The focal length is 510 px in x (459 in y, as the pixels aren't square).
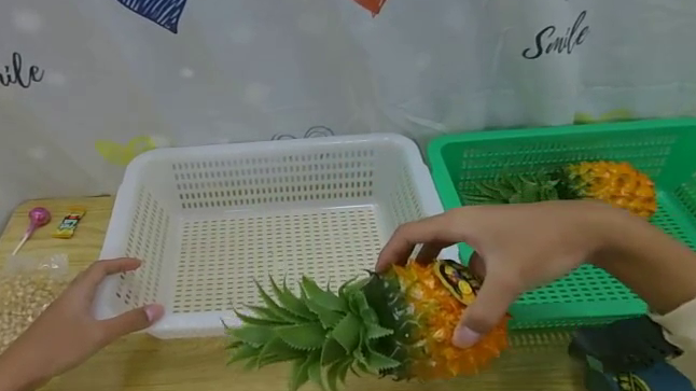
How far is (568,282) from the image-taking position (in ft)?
1.625

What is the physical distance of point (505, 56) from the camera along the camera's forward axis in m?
0.574

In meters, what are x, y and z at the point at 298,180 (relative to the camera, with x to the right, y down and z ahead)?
(-0.064, -0.021, 0.648)

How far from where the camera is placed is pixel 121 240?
1.700ft

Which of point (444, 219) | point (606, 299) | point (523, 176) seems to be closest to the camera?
point (444, 219)

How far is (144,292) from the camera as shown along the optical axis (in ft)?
1.732

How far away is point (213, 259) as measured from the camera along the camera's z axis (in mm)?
613

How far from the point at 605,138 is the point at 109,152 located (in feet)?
1.991

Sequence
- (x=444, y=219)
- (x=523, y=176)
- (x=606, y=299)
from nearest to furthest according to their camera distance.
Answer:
1. (x=444, y=219)
2. (x=606, y=299)
3. (x=523, y=176)

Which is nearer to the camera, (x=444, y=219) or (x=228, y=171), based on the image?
(x=444, y=219)

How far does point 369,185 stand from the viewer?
660 mm

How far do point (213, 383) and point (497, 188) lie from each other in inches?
15.38

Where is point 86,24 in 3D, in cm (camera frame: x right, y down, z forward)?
(-26.1, -19.0, 48.1)

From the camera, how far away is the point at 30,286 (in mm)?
539

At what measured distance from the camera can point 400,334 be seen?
35.0 cm

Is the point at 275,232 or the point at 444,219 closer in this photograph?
the point at 444,219

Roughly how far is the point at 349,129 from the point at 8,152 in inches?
17.02

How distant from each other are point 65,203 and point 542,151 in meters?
0.630

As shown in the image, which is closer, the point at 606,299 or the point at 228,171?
the point at 606,299

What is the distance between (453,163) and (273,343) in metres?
0.373

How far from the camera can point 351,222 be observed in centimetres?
65.9

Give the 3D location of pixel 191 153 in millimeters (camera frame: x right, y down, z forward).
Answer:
(-195, -58, 615)

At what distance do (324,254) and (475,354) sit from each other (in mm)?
287
